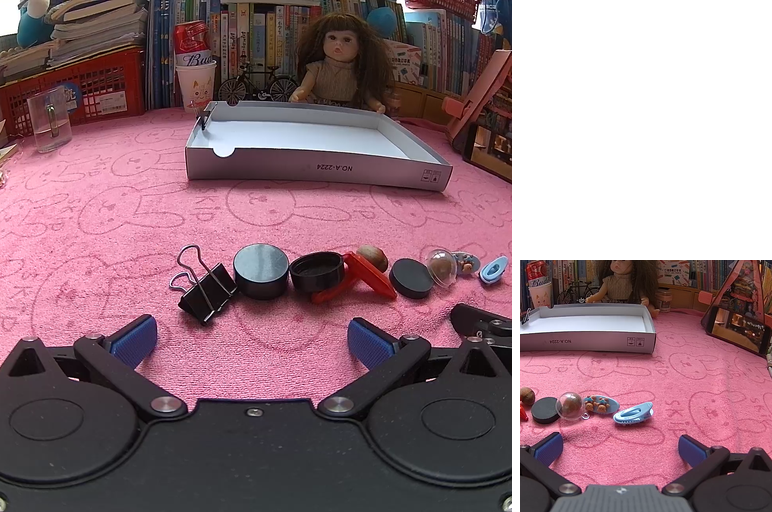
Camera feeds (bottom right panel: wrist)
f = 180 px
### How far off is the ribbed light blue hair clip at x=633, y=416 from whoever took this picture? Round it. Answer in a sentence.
The estimated depth of the ribbed light blue hair clip at x=633, y=416 from the camera is 7 inches.

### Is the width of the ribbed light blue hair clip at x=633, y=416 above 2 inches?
No.

